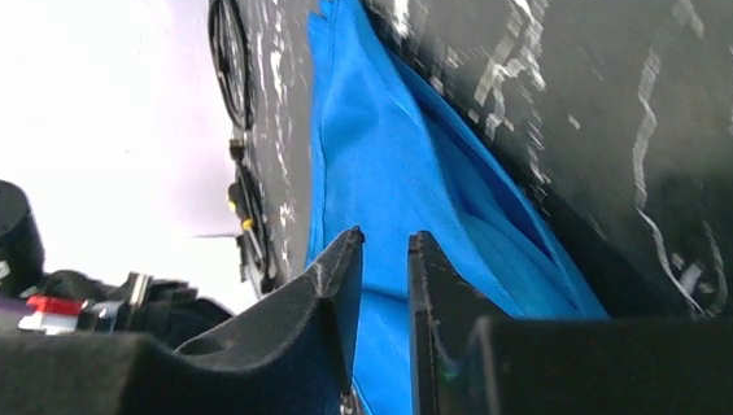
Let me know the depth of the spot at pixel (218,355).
6.9 centimeters

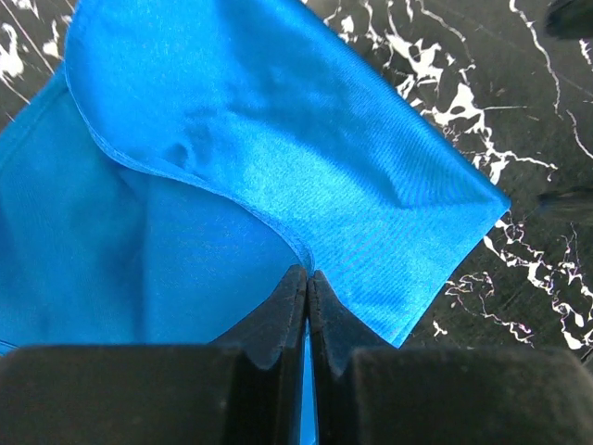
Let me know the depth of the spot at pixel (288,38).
18.9 centimeters

